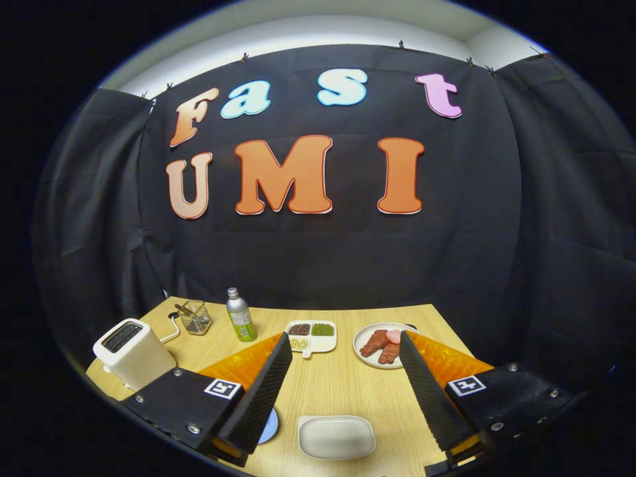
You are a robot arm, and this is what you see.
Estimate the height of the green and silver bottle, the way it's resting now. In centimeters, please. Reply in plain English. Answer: Its top is 18.5cm up.
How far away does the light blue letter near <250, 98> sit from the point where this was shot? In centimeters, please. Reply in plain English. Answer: Estimated at 60.6cm.
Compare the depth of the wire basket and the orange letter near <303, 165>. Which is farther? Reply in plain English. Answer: Farther: the orange letter
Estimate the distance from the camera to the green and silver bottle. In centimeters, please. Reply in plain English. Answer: Approximately 51.5cm.
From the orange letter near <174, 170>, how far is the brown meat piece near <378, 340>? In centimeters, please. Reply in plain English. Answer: roughly 114.3cm
